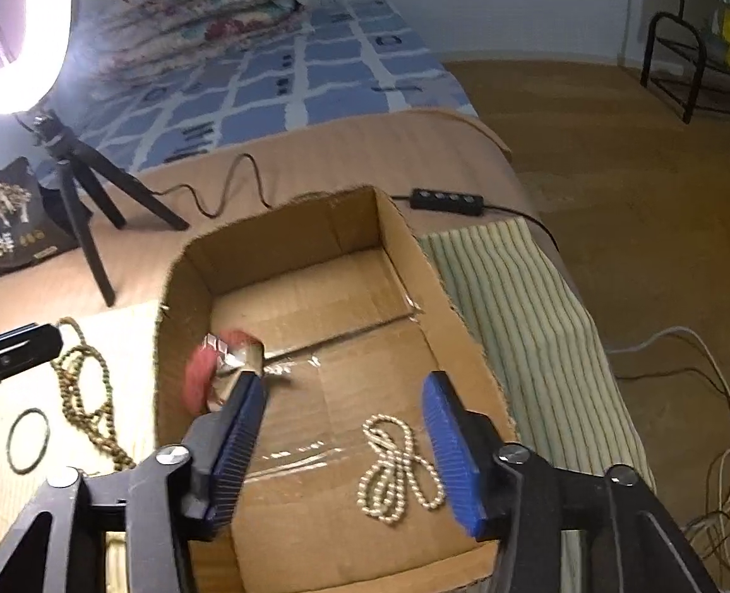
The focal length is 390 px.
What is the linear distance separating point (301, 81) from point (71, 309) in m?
0.551

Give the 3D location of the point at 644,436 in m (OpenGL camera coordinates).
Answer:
(0.446, -0.225, -0.472)

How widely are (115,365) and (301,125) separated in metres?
0.402

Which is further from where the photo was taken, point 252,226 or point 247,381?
point 252,226

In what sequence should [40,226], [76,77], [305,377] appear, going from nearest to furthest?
1. [305,377]
2. [40,226]
3. [76,77]

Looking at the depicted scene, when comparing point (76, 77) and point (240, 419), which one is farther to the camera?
point (76, 77)

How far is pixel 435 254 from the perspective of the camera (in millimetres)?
315

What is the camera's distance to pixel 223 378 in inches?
8.49

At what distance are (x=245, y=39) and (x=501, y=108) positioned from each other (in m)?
0.801

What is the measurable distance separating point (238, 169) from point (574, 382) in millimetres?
425

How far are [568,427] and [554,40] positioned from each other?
173.8 cm

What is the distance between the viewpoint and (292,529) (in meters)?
0.198

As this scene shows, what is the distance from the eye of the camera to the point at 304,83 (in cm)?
62.6

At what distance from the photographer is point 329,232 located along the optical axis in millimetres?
305

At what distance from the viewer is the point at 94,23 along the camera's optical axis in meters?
0.661

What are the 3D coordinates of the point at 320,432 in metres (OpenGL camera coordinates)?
(-0.027, -0.087, -0.235)

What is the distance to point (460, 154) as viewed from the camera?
16.17 inches

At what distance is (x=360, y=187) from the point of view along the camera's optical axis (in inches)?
11.07

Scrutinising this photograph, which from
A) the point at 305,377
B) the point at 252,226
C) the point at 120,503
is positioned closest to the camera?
the point at 120,503

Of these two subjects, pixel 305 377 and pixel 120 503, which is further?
pixel 305 377

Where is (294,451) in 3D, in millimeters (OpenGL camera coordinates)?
(-43, -98, -229)

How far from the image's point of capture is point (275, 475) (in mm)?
220

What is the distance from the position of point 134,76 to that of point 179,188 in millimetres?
754
